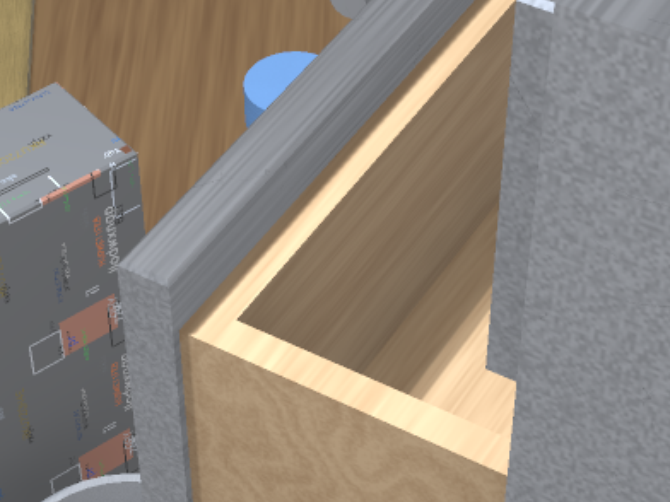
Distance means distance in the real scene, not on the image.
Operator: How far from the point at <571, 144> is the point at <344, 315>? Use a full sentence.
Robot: Measured point to point, the point at <344, 315> and the point at <571, 144> are 163 millimetres apart.
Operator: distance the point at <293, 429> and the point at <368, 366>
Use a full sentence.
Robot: A straight line from the point at <293, 429> to the point at <368, 366> would be 80 millimetres long.
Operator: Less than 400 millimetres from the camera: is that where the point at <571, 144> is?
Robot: yes
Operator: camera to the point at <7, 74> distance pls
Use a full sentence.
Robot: From where the picture was taken, the point at <7, 74> is about 822 millimetres away.
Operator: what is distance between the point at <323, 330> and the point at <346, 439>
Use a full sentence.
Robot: The vector from the point at <323, 330> to the point at <346, 439> has a length of 55 millimetres.
